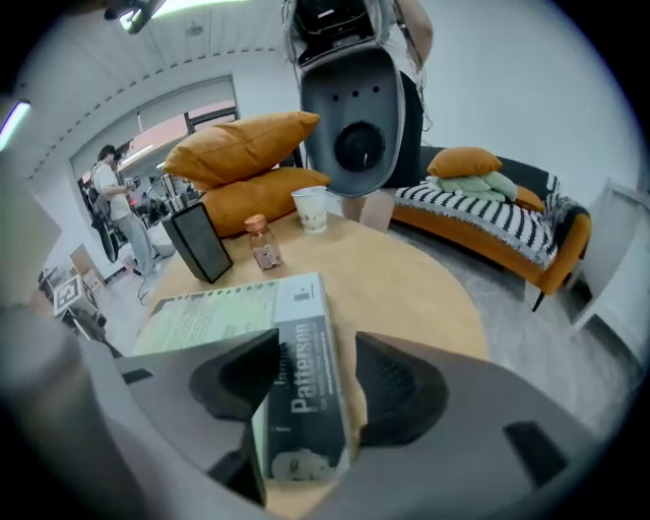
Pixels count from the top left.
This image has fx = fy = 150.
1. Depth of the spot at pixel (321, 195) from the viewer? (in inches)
about 11.1in
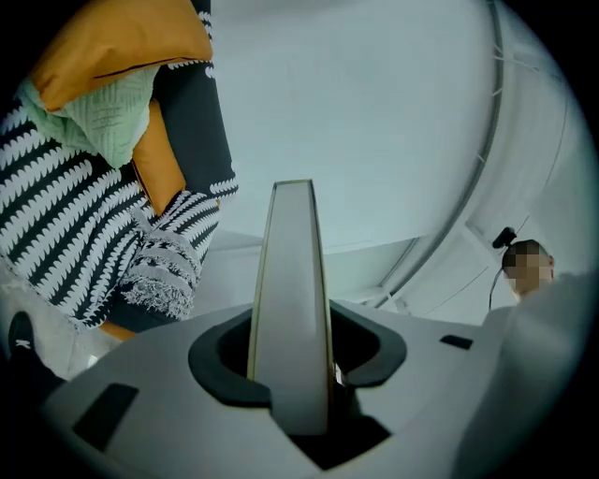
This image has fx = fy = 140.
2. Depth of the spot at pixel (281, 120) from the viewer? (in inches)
about 19.1in
